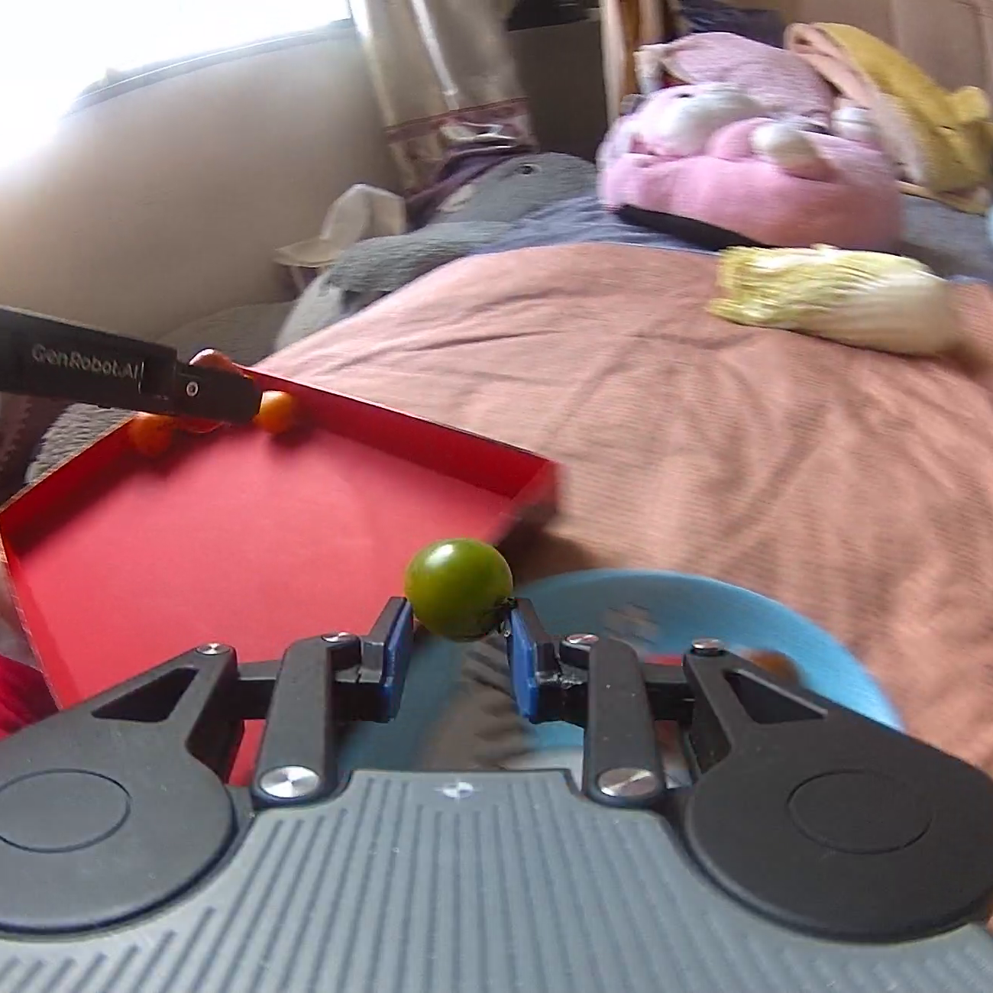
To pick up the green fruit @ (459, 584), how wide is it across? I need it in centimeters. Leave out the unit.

2.8

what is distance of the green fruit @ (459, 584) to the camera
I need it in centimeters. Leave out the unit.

14.0

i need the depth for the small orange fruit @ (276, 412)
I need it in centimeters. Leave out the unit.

38.5

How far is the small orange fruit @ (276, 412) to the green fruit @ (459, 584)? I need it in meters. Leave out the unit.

0.286

